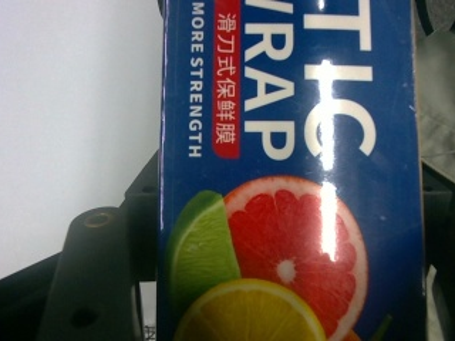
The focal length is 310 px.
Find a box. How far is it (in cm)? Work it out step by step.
Pixel: (292, 230)
Opposite edges: (161, 169), (418, 169)
Size in the image = 418 - 161 = 257 px
Physical size ≈ 5.3 cm
Distance = focal length · physical size / size in the image = 310 · 5.3 / 257 = 6.4 cm
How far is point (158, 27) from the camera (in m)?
0.277
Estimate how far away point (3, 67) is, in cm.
27.4
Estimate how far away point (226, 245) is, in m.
0.062
